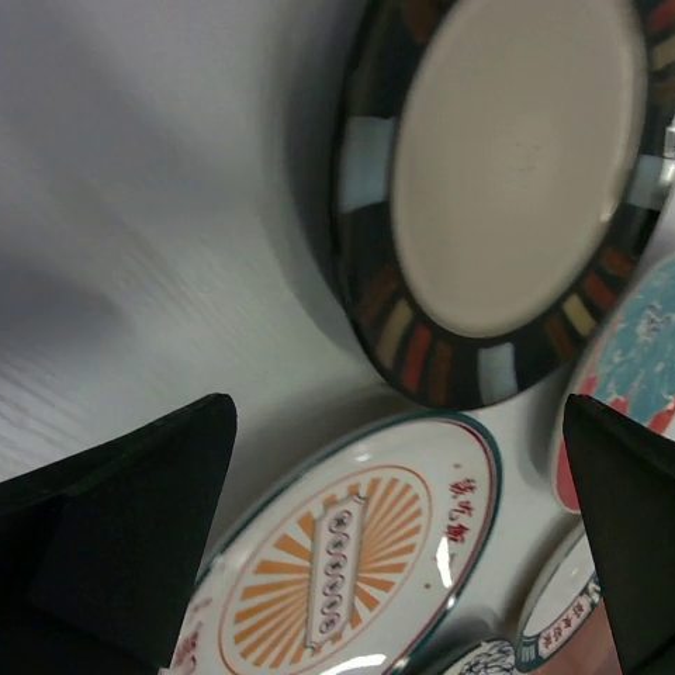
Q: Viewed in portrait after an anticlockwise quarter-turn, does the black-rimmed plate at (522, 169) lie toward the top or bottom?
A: top
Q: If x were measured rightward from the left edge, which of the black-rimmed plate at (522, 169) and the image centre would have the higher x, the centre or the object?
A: the object
